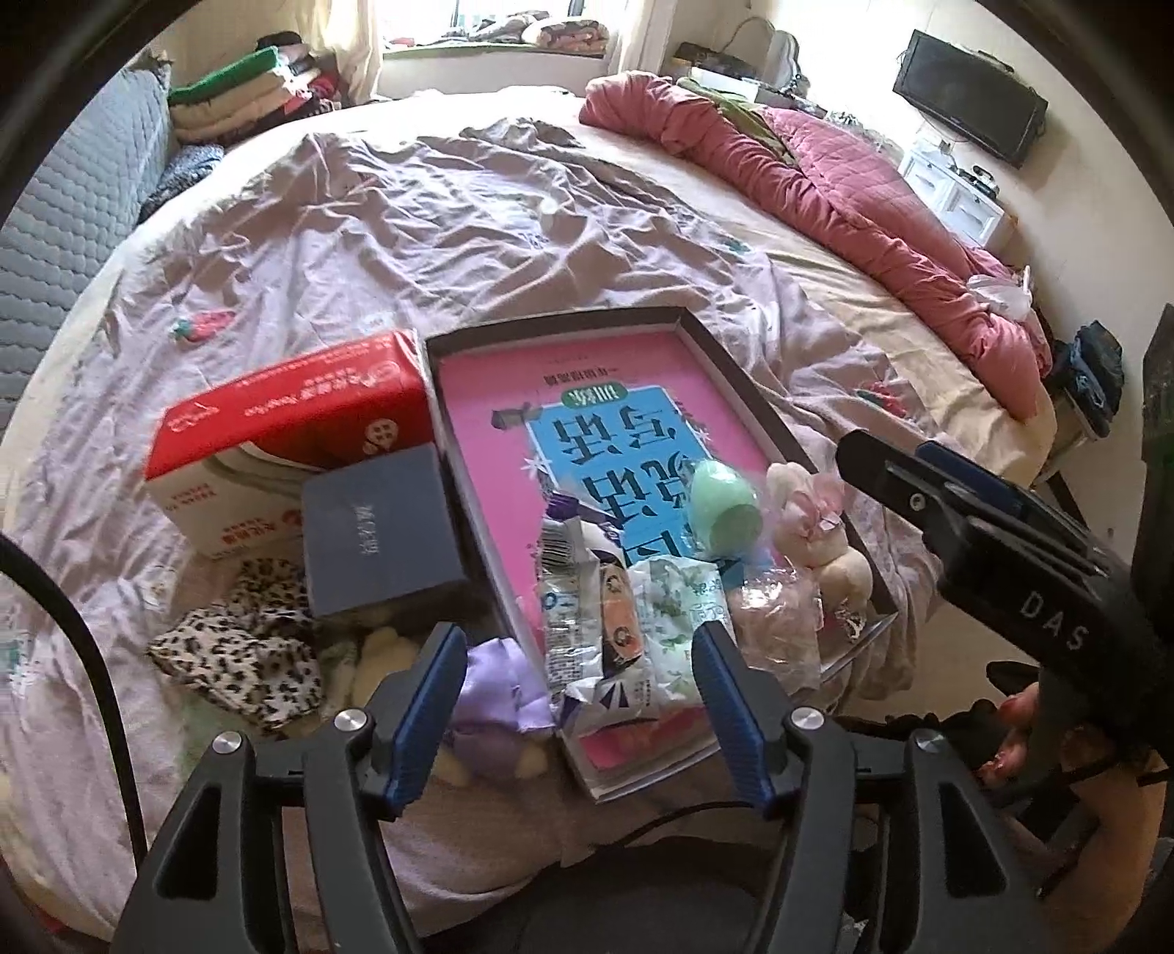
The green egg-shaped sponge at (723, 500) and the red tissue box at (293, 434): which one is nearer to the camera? Pretty sure it's the red tissue box.
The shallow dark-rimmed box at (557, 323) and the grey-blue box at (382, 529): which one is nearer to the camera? Pretty sure it's the grey-blue box.
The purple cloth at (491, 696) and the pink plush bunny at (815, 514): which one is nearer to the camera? Pretty sure it's the purple cloth.
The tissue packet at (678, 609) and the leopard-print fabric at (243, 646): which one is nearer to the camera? Pretty sure it's the leopard-print fabric.
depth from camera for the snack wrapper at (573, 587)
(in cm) 19.5 centimetres.
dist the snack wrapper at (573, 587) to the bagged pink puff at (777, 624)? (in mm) Just about 110 millimetres.
